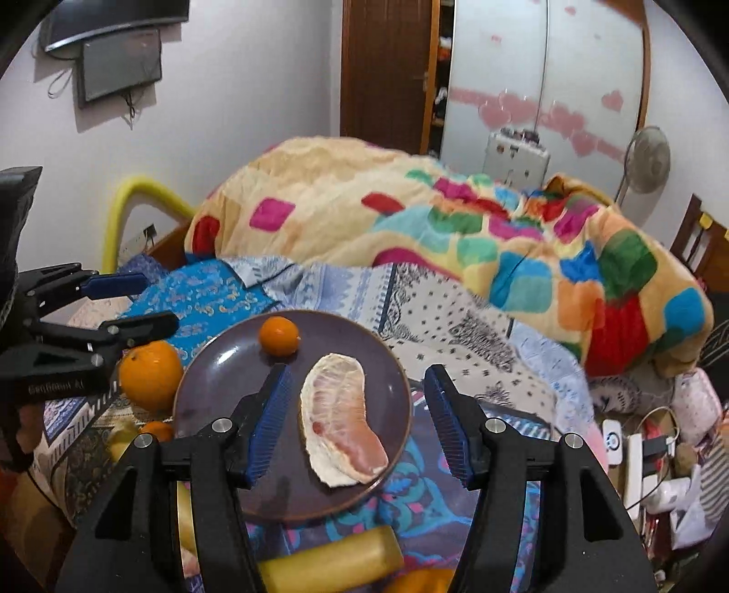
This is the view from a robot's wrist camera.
point (182, 191) camera depth (centimetres) ... 116.8
point (325, 402) depth (from camera) (centimetres) ... 19.7
farther item, point (255, 273) vs point (545, 152) ... point (545, 152)
